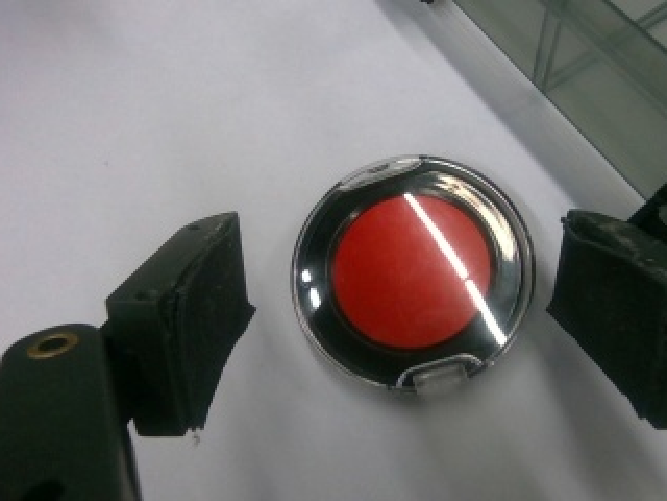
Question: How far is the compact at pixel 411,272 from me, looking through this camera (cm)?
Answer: 11.3 cm.

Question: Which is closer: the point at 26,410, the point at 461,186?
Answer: The point at 26,410.

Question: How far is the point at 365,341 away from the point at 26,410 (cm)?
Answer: 7.0 cm.

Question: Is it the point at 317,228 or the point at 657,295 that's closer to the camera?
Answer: The point at 657,295.

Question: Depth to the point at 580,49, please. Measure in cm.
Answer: 9.5 cm.

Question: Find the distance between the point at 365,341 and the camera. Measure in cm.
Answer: 11.1 cm.

